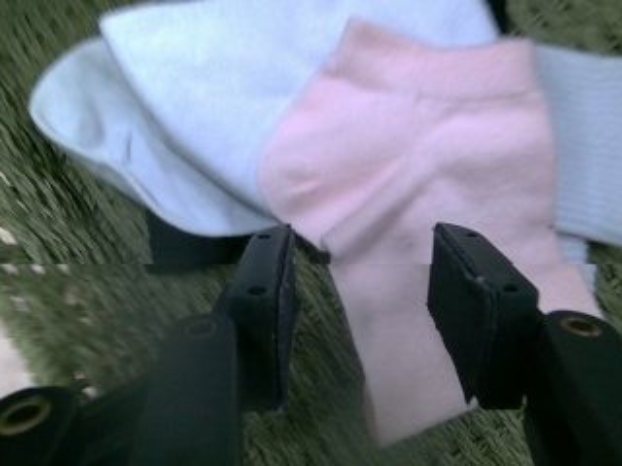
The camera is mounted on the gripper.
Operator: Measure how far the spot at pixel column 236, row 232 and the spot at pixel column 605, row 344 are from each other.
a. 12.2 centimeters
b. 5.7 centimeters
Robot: a
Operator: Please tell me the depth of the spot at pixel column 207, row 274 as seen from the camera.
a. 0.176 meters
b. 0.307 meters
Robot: a
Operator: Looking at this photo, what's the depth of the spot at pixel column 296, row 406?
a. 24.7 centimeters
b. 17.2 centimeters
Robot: b
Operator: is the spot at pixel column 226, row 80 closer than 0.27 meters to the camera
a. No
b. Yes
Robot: b
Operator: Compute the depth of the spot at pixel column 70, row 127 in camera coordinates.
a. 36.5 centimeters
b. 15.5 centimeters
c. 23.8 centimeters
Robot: b
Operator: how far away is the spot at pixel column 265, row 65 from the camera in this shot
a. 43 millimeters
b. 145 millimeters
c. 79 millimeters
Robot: b
